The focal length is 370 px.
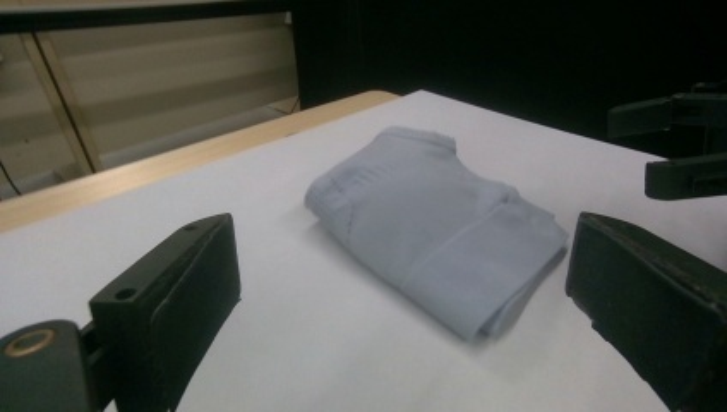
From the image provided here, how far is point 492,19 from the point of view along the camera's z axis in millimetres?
963

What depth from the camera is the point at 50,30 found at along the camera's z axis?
2.613 ft

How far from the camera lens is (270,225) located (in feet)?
1.032

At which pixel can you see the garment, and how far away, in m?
[432, 225], 0.258 m

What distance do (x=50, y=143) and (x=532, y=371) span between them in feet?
4.790

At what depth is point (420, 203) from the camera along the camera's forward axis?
0.875 feet

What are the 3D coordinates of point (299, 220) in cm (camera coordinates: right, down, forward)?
(-5.6, 1.3, 32.2)

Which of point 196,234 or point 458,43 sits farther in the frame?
point 458,43

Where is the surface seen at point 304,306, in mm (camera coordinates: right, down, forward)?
(-39, 66, 245)

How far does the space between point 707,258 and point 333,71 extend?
1.293m

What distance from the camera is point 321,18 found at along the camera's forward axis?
4.190 ft

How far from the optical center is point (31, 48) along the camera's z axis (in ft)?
3.420

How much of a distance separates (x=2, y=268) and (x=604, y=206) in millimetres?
502

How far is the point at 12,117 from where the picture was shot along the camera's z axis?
106.4 cm

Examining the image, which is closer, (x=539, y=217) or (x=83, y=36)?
(x=539, y=217)

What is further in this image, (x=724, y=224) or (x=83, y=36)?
(x=83, y=36)

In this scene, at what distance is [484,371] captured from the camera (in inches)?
8.36

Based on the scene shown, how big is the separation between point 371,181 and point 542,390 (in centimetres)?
17.0
